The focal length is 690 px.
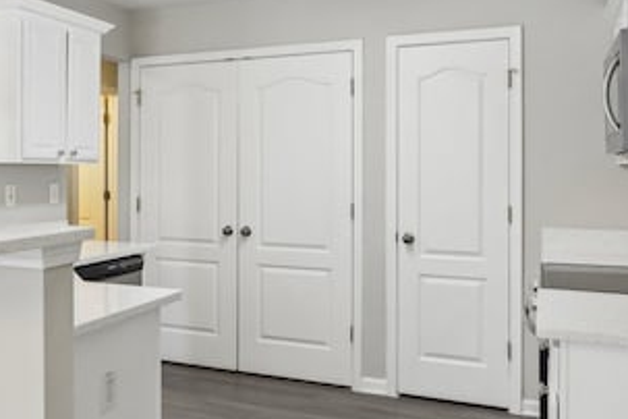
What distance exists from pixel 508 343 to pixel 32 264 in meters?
3.16

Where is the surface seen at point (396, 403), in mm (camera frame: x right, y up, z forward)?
(460, -1121, 4226)

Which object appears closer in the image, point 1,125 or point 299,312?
point 1,125

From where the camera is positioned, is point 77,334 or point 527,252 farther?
point 527,252

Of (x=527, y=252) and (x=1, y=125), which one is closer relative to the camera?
(x=1, y=125)

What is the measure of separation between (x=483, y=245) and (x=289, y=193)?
1.23m

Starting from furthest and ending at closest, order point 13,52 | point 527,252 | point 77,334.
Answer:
point 527,252 → point 13,52 → point 77,334

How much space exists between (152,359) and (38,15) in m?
2.01

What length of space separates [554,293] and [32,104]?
254 centimetres

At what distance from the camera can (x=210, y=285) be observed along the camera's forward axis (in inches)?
187

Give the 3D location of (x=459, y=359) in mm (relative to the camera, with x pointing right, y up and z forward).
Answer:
(819, -864, 4251)

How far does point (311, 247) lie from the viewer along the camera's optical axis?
4.52m

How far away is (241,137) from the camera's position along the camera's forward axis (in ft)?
15.1

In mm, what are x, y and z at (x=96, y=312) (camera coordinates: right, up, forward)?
(-662, -310, 2051)

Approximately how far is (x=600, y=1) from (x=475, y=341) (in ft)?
6.55

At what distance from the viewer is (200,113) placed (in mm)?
4695

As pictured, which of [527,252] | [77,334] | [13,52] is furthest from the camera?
[527,252]

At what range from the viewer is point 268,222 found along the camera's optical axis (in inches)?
181

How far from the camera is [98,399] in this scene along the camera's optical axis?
6.73 feet

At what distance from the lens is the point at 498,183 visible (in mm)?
4115

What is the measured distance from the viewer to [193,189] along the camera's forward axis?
474 centimetres

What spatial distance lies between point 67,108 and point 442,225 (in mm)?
2267

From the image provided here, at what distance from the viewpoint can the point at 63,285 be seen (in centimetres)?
167
